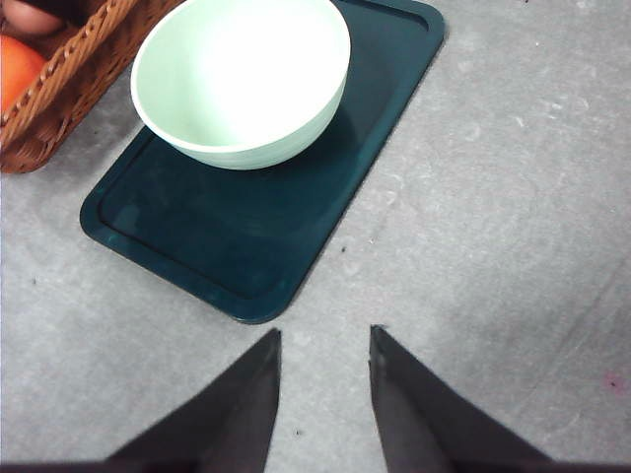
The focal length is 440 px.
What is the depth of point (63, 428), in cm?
25.4
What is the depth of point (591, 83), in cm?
30.1
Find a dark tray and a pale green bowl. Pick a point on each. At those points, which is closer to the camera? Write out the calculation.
Dark tray: at (228, 237), depth ≈ 28.6 cm
Pale green bowl: at (239, 80), depth ≈ 31.8 cm
Compare the depths: 28.6 < 31.8
Closer to the camera: dark tray
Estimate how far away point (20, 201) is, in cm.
32.5
